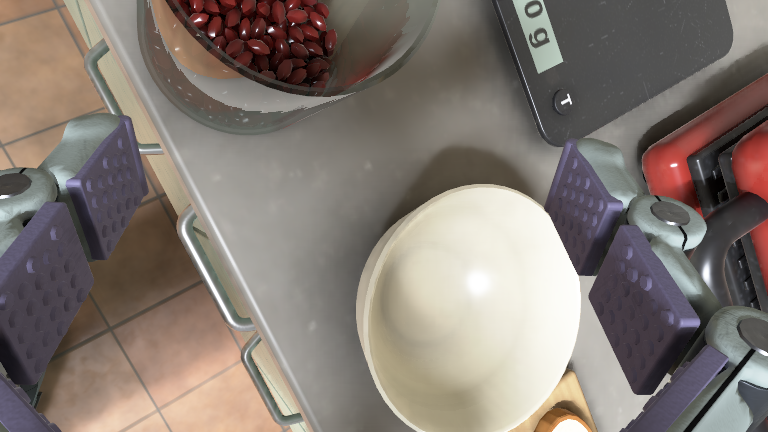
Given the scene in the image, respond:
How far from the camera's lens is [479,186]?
284 mm

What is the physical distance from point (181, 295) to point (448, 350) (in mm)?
922

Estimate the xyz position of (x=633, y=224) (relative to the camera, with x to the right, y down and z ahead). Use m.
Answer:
(0.052, 0.002, 0.111)

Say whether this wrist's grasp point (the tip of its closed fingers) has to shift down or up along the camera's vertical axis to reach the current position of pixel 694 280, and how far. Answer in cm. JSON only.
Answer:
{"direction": "down", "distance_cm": 2.6}

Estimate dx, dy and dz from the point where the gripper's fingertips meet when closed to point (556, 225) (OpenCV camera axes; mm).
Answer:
(53, 16, 1)

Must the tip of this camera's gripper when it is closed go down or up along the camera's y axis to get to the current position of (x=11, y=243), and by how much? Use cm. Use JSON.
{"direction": "down", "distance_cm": 1.9}

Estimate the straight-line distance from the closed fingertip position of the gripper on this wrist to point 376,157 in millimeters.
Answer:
193

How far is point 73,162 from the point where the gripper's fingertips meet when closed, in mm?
63

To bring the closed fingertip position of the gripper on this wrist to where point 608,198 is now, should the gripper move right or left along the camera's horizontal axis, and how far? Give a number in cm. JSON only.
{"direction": "right", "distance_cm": 5.6}

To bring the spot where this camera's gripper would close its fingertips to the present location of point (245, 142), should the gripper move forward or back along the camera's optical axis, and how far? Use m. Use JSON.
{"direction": "forward", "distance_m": 0.159}

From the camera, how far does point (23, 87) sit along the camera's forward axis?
3.301ft

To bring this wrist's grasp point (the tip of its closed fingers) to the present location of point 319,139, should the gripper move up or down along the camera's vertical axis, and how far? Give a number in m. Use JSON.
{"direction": "up", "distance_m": 0.031}

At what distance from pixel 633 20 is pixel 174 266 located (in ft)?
3.263

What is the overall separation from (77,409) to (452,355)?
101.3 centimetres

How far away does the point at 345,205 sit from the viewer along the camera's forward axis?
32.4cm

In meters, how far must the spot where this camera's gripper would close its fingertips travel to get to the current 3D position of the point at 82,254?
0.065

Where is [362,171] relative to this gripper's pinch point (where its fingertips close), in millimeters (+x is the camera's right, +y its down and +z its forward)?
(-5, -13, 188)

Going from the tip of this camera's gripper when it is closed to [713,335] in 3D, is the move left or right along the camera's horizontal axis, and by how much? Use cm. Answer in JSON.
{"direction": "right", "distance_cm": 6.2}

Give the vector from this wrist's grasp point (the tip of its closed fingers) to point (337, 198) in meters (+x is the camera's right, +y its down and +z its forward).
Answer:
(-0.020, 0.003, 0.182)

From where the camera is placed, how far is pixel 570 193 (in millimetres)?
131
